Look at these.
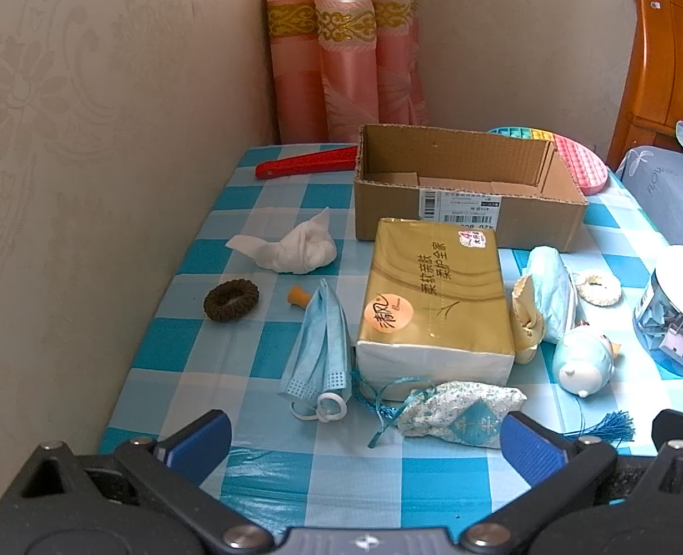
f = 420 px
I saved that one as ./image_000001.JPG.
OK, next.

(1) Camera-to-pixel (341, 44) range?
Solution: approx. 53.6 centimetres
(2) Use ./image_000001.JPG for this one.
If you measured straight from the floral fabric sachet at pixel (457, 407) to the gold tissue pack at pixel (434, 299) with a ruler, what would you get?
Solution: approx. 6.8 centimetres
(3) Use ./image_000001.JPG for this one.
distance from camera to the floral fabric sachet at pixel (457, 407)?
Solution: approx. 22.6 centimetres
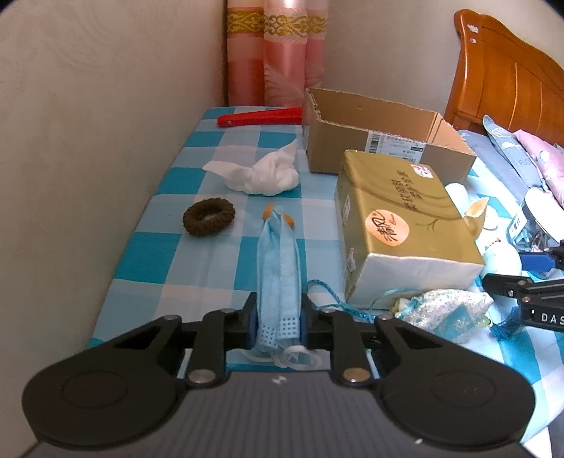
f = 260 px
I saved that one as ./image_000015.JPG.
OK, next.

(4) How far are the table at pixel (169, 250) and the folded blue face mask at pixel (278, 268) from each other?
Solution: approx. 12.0 centimetres
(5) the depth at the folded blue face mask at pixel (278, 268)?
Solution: approx. 13.7 centimetres
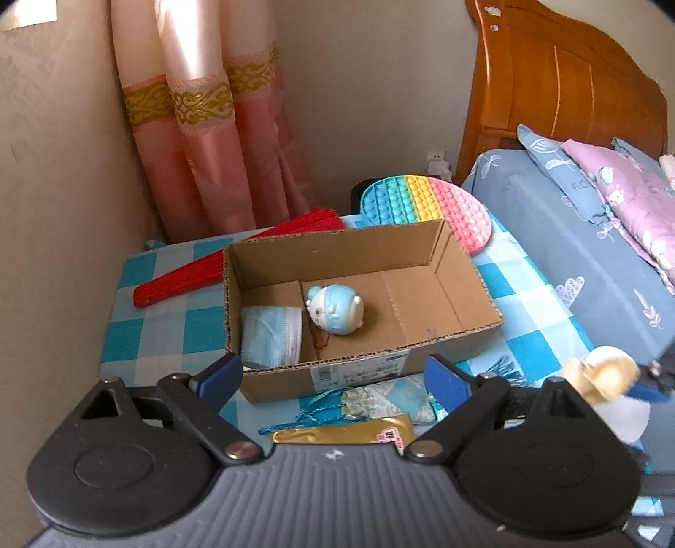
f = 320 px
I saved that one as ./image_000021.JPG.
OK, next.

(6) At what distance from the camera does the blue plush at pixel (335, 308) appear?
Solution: approx. 26.9 centimetres
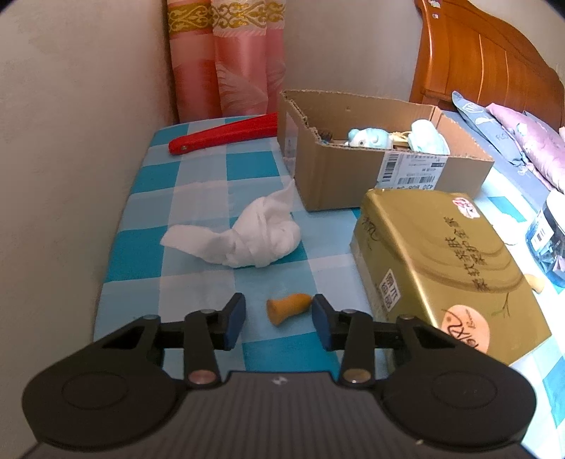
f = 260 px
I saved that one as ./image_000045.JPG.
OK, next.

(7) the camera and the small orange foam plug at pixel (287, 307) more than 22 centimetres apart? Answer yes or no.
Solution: no
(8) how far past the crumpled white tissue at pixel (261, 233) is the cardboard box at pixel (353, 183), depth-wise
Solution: approx. 3.6 centimetres
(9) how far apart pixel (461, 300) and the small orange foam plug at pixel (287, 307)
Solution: approx. 10.0 centimetres
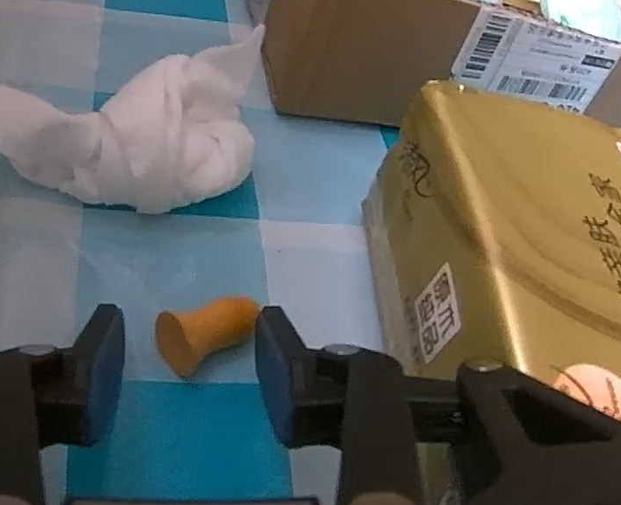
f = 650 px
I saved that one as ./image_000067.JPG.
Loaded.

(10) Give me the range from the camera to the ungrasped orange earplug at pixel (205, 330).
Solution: approx. 16.3 centimetres
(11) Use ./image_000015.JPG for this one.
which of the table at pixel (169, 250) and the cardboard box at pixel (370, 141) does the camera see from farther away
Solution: the cardboard box
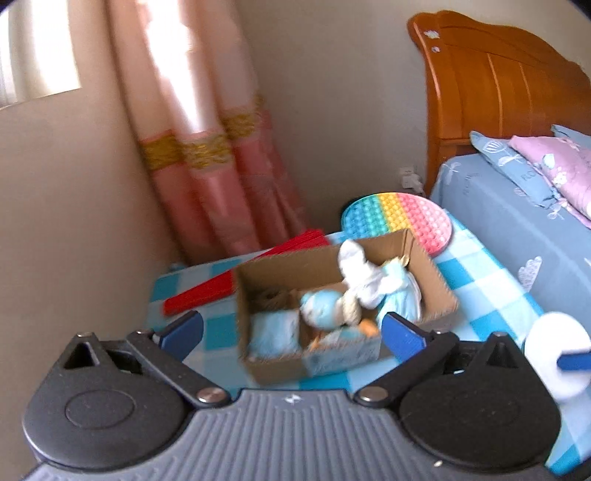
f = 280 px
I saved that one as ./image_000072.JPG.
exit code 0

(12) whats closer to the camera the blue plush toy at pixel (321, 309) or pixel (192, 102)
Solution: the blue plush toy at pixel (321, 309)
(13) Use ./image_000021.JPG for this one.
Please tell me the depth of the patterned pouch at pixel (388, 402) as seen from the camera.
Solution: approx. 23.7 centimetres
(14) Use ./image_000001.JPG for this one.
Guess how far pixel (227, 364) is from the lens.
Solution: approx. 30.0 centimetres
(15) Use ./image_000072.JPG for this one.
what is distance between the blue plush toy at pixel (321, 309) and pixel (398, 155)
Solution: approx. 103.3 centimetres
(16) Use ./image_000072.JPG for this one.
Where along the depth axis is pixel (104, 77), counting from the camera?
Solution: approx. 32.2 centimetres
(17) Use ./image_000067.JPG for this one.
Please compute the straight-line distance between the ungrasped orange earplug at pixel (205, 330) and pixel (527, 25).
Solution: approx. 15.4 centimetres
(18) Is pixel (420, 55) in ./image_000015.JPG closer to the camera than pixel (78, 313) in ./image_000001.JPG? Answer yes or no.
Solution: no
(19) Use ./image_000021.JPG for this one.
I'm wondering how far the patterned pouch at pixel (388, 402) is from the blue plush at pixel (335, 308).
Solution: approx. 9.1 centimetres
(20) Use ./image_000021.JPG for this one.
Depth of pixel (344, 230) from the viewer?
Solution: approx. 29.9 centimetres
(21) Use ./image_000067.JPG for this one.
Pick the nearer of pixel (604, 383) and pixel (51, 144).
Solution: pixel (604, 383)
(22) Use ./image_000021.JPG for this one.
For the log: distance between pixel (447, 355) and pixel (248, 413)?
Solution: approx. 17.9 centimetres
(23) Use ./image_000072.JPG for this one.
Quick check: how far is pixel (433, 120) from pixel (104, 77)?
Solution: approx. 105.0 centimetres
